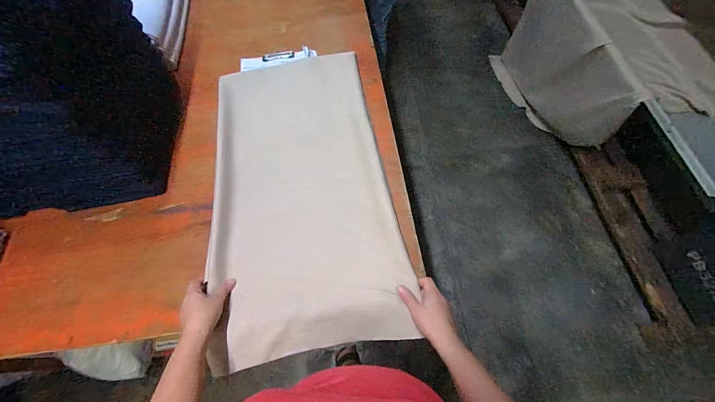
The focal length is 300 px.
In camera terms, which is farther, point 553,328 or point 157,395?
point 553,328

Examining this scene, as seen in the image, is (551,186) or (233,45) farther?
(551,186)

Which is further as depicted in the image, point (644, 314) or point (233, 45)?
point (644, 314)

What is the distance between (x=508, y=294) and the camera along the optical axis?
4.142 feet

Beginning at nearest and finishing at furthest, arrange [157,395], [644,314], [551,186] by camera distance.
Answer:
1. [157,395]
2. [644,314]
3. [551,186]

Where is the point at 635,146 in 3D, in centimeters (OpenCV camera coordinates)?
(118.0, -23.0, 127.4)

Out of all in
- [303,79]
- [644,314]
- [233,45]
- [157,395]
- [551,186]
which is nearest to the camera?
[157,395]

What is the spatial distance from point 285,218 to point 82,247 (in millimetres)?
453

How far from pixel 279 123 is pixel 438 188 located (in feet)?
3.417

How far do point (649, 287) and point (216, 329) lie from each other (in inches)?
64.91

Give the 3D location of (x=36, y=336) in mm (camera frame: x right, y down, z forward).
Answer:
(-607, 257, 567)

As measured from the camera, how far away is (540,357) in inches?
44.22

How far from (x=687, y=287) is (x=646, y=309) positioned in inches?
6.63

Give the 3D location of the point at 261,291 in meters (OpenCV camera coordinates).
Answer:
(-0.190, 0.178, 0.593)

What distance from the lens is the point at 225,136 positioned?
28.96 inches

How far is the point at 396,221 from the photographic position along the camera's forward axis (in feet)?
2.054

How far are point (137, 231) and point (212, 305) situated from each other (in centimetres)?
32.4

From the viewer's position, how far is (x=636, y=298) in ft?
4.288

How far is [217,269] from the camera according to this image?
594 millimetres

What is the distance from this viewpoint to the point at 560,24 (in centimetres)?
144.9

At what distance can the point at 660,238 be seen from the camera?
1.278 metres

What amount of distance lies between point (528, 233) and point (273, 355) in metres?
1.347

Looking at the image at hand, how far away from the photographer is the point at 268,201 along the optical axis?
0.675m
